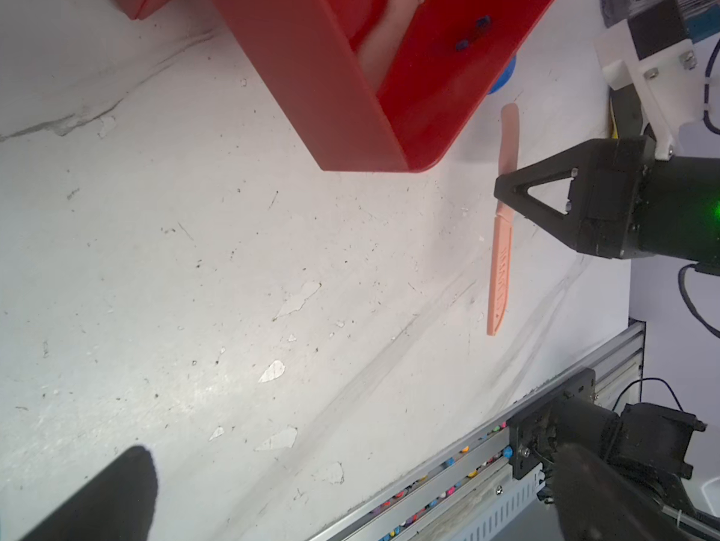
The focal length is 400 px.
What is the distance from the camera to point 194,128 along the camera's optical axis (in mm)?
219

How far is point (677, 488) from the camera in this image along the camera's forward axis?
0.390 metres

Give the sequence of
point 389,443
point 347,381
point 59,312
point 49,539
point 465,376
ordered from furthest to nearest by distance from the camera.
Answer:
point 465,376 > point 389,443 > point 347,381 > point 59,312 > point 49,539

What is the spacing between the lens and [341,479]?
1.052 feet

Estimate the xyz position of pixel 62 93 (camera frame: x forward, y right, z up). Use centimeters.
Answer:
(18.2, -13.7, 7.7)

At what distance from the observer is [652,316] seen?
691 mm

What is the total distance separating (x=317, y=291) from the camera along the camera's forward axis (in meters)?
0.284

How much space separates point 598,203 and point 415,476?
265mm

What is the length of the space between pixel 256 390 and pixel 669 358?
0.723m

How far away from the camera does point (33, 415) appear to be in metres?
0.196

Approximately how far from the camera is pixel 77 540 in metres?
0.073

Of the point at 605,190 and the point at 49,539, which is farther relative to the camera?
the point at 605,190

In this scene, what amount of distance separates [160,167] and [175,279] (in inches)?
2.25

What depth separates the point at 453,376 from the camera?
39.0cm

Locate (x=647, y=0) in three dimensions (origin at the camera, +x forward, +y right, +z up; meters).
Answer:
(0.471, 0.351, 0.307)

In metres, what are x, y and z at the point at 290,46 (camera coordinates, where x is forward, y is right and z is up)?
(0.129, -0.023, 0.069)

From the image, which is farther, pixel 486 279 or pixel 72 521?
pixel 486 279

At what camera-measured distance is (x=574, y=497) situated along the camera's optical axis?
0.091 meters

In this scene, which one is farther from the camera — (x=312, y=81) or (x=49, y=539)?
(x=312, y=81)

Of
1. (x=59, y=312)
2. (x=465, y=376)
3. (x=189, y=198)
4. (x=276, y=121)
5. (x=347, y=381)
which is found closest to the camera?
(x=59, y=312)

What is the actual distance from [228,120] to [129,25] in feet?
0.203

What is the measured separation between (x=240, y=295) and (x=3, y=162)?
12.6cm

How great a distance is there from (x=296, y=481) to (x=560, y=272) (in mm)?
380
